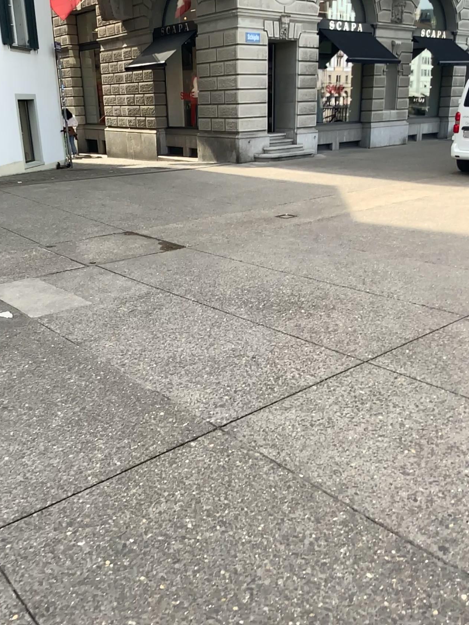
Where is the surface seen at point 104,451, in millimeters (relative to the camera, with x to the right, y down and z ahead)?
(-577, 614, 2600)

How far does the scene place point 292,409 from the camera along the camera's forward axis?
2.90m

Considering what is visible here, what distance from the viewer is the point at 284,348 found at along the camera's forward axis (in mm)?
3606

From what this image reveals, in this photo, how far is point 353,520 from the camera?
2.12 meters

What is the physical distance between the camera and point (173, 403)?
9.85 ft

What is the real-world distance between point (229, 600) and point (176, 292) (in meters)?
3.15

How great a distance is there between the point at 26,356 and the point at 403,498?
2.42 meters

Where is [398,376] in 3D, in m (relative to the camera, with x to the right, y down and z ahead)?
(0.88, 0.34, 3.19)

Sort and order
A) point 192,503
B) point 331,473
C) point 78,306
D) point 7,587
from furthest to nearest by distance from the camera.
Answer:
1. point 78,306
2. point 331,473
3. point 192,503
4. point 7,587

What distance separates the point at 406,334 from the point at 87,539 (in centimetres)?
240

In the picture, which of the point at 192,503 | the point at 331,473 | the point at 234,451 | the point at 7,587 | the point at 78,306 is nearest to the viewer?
the point at 7,587

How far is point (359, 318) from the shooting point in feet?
13.2

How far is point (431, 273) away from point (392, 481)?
295 centimetres

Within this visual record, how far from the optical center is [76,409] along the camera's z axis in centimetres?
297

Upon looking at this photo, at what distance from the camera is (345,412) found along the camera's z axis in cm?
284

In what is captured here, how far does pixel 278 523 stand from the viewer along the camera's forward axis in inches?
83.6

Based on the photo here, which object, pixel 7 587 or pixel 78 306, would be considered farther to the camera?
pixel 78 306

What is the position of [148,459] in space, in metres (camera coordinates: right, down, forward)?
(-0.37, 0.63, 2.53)

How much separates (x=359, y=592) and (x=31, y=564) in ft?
3.51

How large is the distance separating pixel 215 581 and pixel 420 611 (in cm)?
62

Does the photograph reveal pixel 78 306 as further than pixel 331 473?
Yes

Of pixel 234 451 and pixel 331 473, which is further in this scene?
pixel 234 451

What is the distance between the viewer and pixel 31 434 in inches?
108
